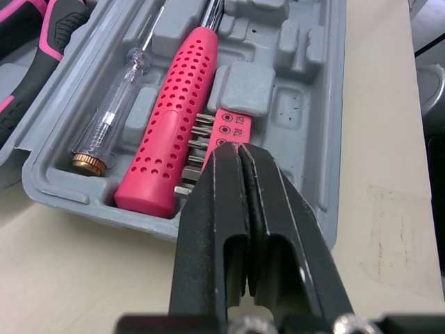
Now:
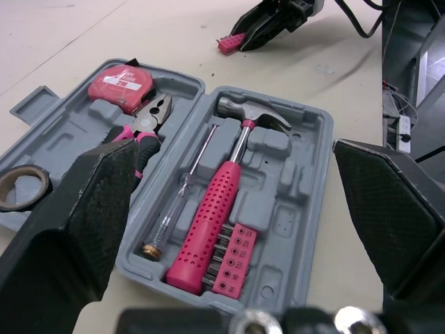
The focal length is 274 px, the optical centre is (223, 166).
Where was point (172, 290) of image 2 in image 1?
[124, 216]
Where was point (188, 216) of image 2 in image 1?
[144, 111]
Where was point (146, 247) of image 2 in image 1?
[77, 157]
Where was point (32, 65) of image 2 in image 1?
out of view
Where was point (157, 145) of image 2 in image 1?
[85, 14]
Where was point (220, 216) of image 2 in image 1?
[192, 102]
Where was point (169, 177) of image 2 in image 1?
[106, 53]
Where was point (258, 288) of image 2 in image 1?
hidden
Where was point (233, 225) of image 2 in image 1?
[215, 113]
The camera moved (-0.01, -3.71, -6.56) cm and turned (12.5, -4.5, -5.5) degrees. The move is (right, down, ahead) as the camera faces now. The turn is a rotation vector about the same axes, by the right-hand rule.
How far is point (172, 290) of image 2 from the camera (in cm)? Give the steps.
Match in image 1: (124, 216)
Lens distortion: small
With the camera's turn undone = (124, 216) rotated by (-12.5, 4.5, 5.5) degrees = (135, 270)
Shift in x = 135 - 172 = -37 px
Pixels from centre = 135 - 223 = -88 px
Depth = (focal length * move right - pixels from centre * move ahead) / shift = (274 * (-0.01) - (-88) * (-6.56)) / (-37) = (-2.74 - 577.28) / (-37) = -580.02 / (-37) = 15.7 cm
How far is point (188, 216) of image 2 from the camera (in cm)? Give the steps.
Match in image 1: (144, 111)
Lens distortion: small
With the camera's turn undone = (144, 111) rotated by (-12.5, 4.5, 5.5) degrees = (171, 166)
Shift in y = 166 - 216 = -50 px
Pixels from centre = 166 - 166 = 0 px
Depth = (focal length * move down - pixels from centre * move ahead) / shift = (274 * (-3.71) - 0 * (-6.56)) / (-50) = (-1016.54 - 0) / (-50) = -1016.54 / (-50) = 20.3 cm
